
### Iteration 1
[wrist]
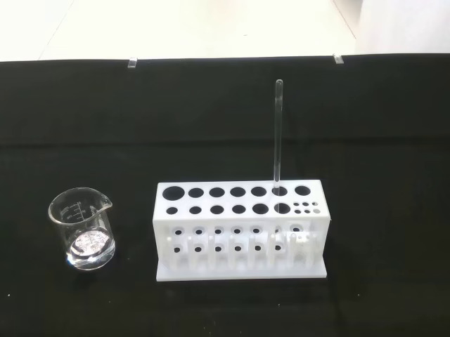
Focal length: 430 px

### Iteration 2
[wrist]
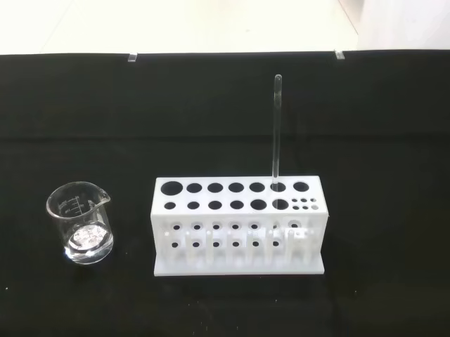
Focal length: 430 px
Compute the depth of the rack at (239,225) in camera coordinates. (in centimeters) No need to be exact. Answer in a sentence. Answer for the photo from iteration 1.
The camera sees the rack at (239,225) at a depth of 56cm.
